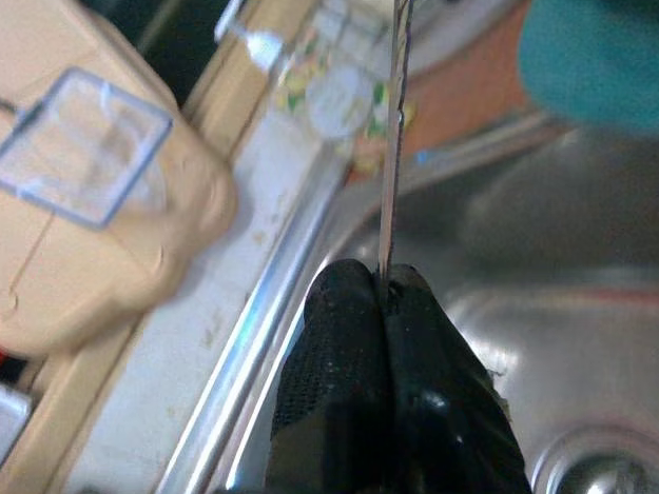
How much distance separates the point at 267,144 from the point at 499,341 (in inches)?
12.52

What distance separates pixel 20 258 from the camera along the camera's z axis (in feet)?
1.229

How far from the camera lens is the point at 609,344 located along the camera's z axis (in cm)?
30.8

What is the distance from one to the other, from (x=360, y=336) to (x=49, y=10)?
51.5 cm

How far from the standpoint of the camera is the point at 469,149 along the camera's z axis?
281mm

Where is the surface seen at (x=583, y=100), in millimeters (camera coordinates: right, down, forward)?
(91, -52, 150)

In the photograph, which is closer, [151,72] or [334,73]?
[334,73]

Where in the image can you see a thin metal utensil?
(389,151)

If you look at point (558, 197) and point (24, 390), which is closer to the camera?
point (558, 197)

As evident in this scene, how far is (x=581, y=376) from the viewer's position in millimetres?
316

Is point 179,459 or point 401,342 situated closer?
point 401,342

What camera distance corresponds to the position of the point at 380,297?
0.078 metres

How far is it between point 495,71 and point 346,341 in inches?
12.02

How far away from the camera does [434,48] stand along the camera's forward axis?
1.264ft

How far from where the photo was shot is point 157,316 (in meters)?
0.424

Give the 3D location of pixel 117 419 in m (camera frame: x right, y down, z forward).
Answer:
(-0.201, 0.164, 0.403)

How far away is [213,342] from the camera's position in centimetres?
44.3

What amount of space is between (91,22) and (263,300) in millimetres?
335
